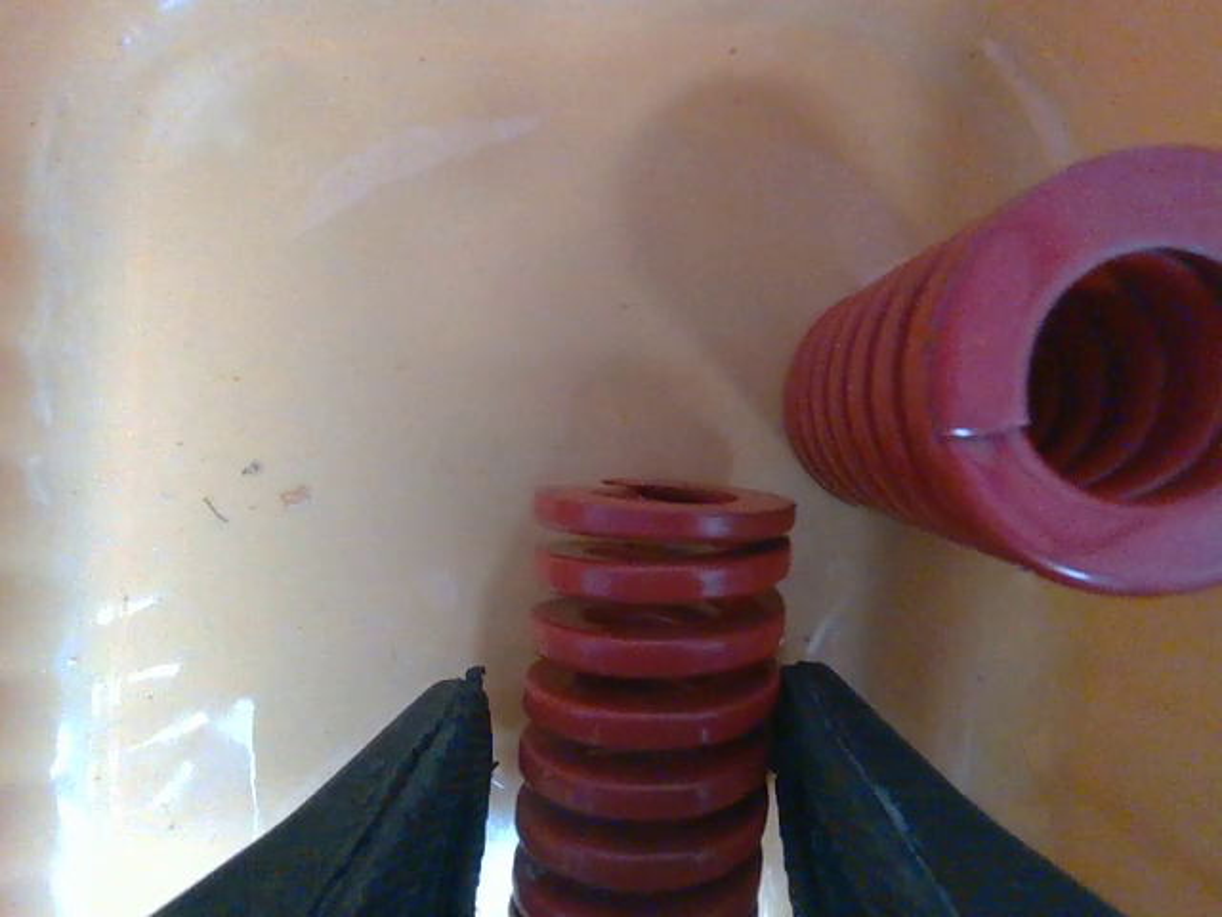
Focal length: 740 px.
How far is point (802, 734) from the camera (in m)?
0.081
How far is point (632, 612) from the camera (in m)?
0.082
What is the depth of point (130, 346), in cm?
10.2
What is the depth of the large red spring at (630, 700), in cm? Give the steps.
Physical span ≈ 2.7 cm
Endpoints: (525, 694), (771, 710)
Span in the image = sqrt((771 - 525)^2 + (710 - 694)^2) = 247 px
Depth = focal length * physical span / span in the image = 740 * 2.7 / 247 = 8.1 cm
